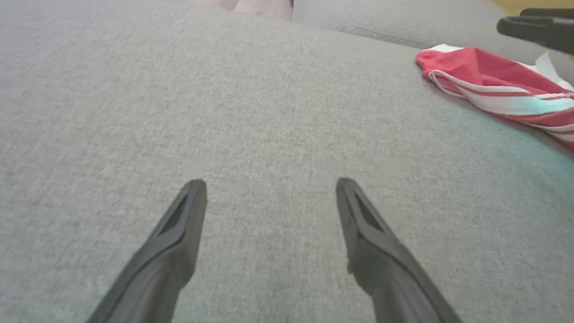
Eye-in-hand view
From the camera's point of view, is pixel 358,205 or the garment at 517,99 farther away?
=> The garment at 517,99
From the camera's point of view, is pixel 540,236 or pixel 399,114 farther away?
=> Pixel 399,114
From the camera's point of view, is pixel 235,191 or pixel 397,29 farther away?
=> Pixel 397,29
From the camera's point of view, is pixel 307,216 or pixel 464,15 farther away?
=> Pixel 464,15
